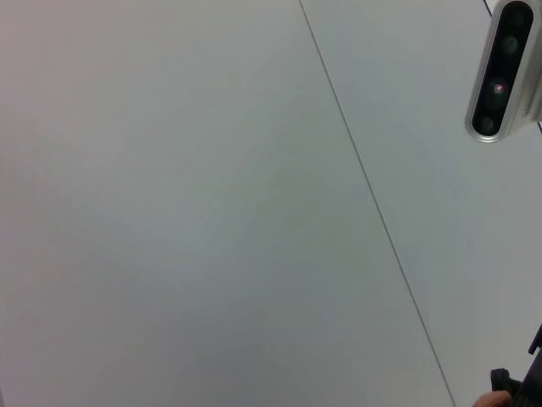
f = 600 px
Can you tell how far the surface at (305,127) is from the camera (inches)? 22.6 in
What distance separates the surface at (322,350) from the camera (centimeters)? 49.4 cm
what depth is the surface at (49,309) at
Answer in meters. 0.386 m
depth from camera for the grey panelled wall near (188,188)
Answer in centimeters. 47.6 cm
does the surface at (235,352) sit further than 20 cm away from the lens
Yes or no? yes
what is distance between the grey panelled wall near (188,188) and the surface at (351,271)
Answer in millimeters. 170 mm
